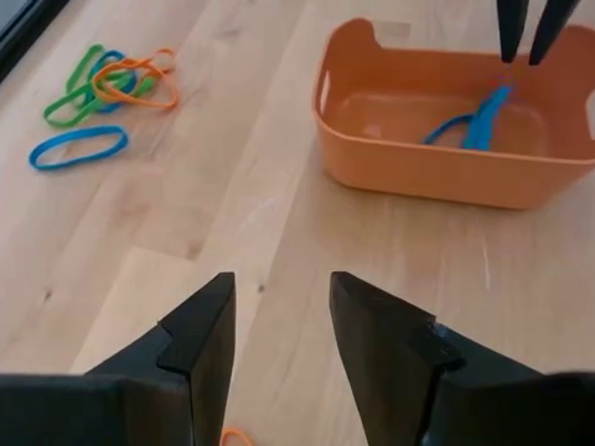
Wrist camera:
[request] I need to line up with the orange basket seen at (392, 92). How far sideways in cm?
[reply] right 9.4
[request] How far ahead, along the approach direction, is the orange basket from the gripper fingers in cm? Just the number.
[reply] 20.5
[request] wrist cam says up or down from the tool axis for the orange basket?
[reply] up
